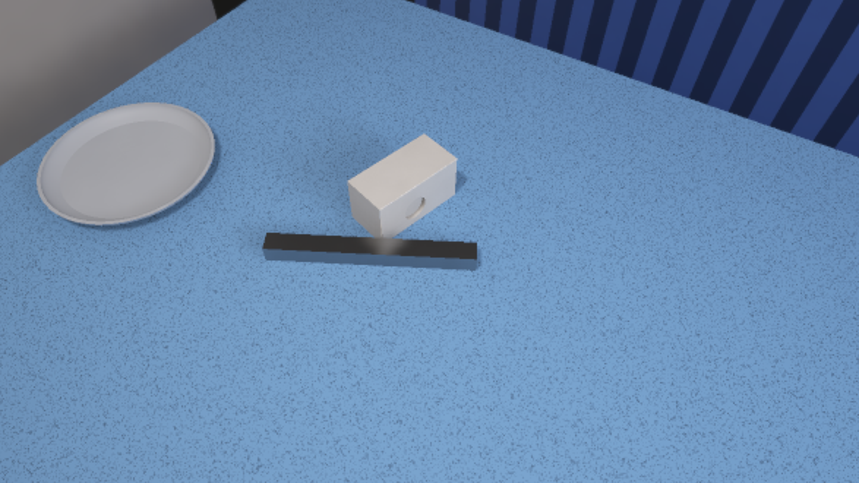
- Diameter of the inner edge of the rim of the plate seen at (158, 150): 13.3 cm
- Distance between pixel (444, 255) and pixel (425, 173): 6.2 cm
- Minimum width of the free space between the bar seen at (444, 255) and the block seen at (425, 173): 0.4 cm
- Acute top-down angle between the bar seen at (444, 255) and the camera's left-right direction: 3 deg
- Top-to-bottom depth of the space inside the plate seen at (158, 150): 1.0 cm
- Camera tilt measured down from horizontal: 53 deg
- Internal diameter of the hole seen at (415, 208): 2.0 cm
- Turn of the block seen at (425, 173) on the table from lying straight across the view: 42 deg
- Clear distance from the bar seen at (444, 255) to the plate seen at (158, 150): 7.9 cm
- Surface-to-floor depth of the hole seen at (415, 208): 0.4 cm
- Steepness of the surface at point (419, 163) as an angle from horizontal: 0 deg
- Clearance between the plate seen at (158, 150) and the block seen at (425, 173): 12.3 cm
